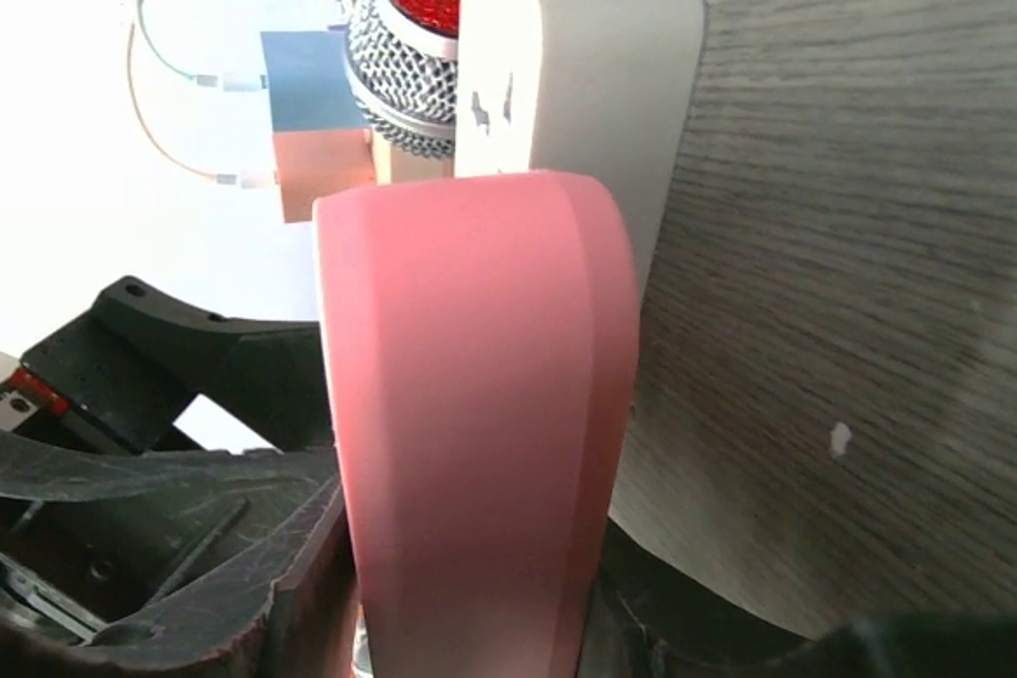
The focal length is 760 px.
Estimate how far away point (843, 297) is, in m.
0.11
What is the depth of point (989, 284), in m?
0.08
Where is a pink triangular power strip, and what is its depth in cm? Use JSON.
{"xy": [475, 269], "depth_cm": 7.1}
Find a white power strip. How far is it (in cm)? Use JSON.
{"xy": [578, 61], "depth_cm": 12.6}
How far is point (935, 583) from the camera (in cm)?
9.8
